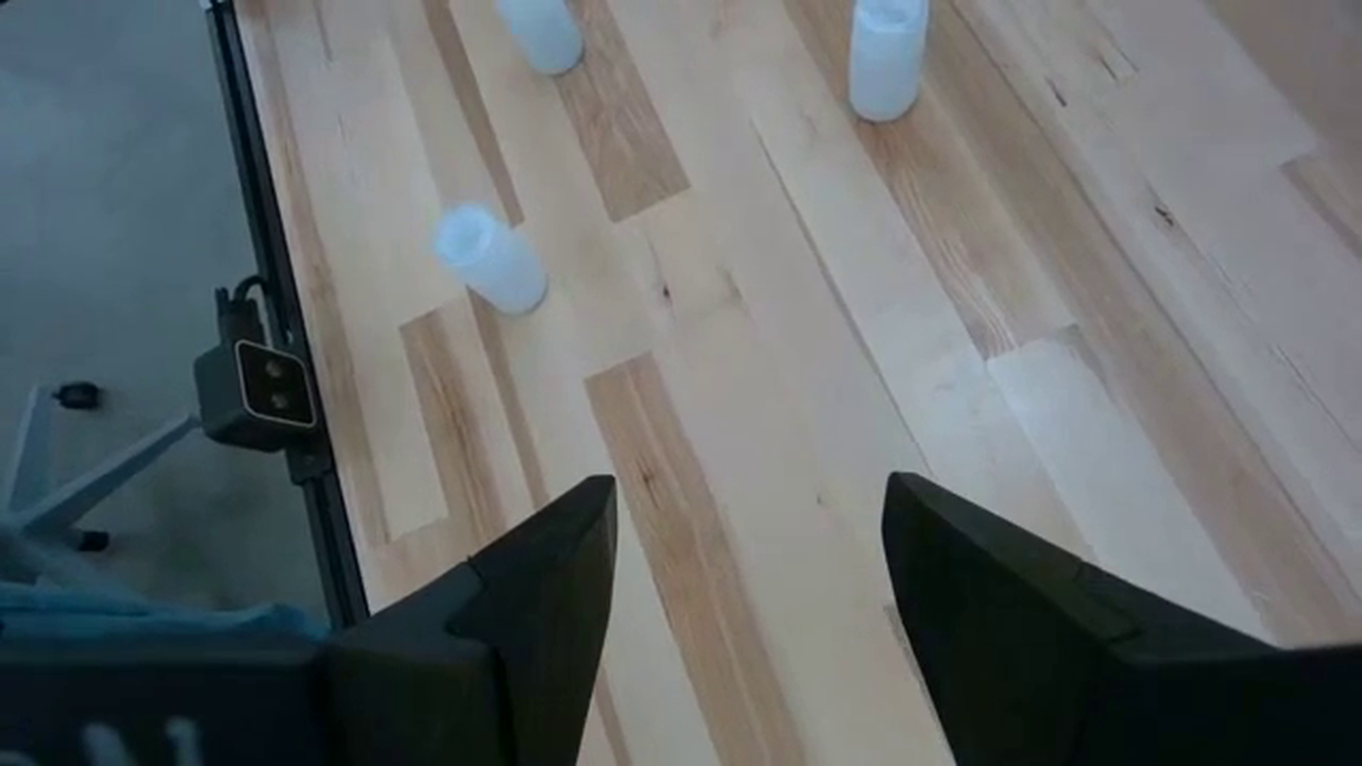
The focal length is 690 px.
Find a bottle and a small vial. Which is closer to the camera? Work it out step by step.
Bottle: at (484, 252), depth: about 31.1 cm
Small vial: at (560, 45), depth: about 38.4 cm
Comparison: 31.1 < 38.4
Closer: bottle
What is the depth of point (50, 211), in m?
1.566
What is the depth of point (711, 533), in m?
0.316
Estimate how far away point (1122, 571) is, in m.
0.277
